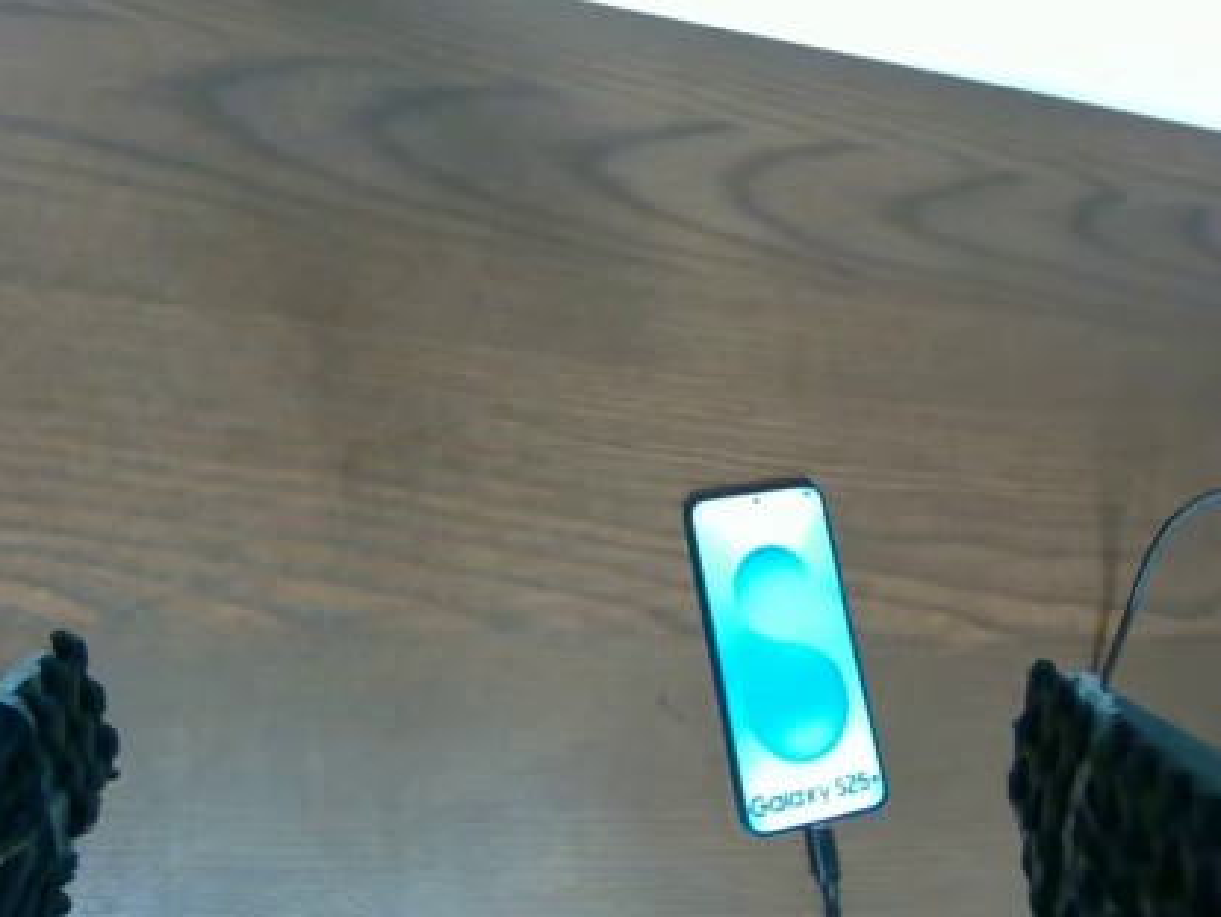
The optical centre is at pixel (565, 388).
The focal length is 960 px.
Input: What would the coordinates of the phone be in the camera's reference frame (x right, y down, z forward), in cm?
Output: (10.1, 10.3, 47.1)
